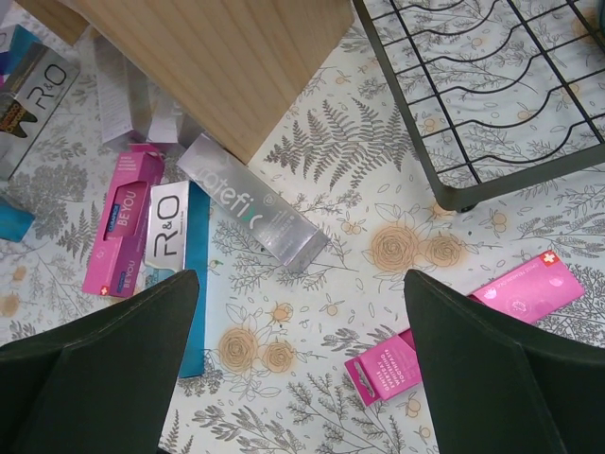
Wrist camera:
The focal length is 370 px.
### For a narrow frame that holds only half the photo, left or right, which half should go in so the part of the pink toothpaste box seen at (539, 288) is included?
right

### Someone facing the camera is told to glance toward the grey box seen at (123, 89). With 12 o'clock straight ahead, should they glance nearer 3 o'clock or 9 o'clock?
3 o'clock

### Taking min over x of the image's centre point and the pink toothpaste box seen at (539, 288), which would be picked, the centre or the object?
the centre

